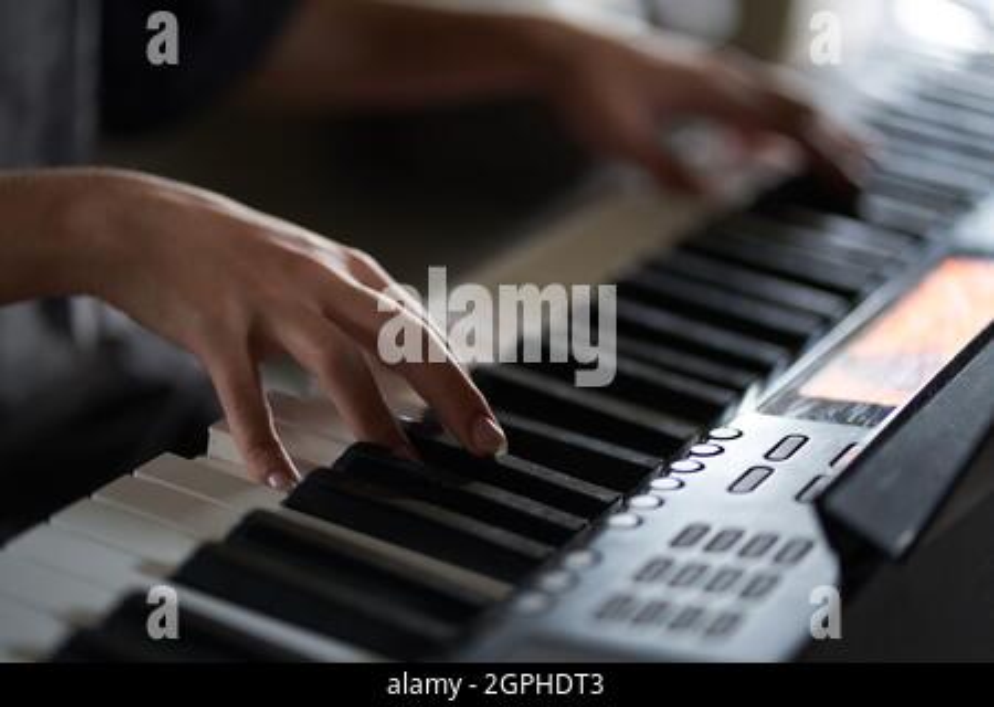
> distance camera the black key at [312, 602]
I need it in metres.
0.763 m.
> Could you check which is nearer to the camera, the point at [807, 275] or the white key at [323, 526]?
The white key at [323, 526].
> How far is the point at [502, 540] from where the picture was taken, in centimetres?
79.6 cm.
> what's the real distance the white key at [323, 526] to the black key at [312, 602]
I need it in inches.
1.6 in.
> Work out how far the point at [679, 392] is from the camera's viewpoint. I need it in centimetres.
91.5 cm.
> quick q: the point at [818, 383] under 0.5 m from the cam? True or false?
False.
